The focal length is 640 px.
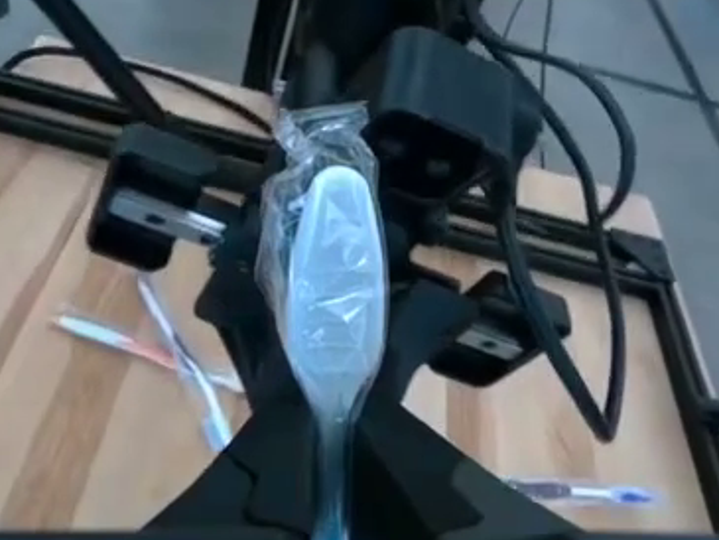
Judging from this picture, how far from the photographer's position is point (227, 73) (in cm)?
218.4

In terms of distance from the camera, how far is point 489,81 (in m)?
0.21

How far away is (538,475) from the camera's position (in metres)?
0.53

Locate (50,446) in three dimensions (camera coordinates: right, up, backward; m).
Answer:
(-0.217, -0.124, -0.419)

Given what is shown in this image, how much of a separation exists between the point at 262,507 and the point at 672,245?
2515 millimetres

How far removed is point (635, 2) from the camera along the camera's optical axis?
3.68 m

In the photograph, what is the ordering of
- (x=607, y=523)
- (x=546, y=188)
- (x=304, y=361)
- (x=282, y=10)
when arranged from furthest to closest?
1. (x=282, y=10)
2. (x=546, y=188)
3. (x=607, y=523)
4. (x=304, y=361)

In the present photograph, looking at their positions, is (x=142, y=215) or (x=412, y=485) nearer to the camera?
(x=412, y=485)

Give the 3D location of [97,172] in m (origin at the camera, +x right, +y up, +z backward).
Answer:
(-0.256, 0.096, -0.599)

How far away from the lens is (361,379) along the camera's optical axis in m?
0.10

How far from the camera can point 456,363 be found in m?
0.28

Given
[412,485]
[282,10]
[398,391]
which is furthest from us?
[282,10]

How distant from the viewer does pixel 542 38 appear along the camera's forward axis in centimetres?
307.1

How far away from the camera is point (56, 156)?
1.956 feet

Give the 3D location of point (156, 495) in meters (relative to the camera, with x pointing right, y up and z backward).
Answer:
(-0.140, -0.156, -0.423)

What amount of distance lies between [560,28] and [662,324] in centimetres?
287.1

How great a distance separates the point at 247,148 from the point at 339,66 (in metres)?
0.41

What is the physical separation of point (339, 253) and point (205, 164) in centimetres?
11.3

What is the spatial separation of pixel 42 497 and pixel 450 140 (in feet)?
1.18

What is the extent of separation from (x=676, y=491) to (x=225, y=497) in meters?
0.60

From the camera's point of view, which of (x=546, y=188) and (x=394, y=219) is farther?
(x=546, y=188)

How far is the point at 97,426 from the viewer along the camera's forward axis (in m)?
0.44
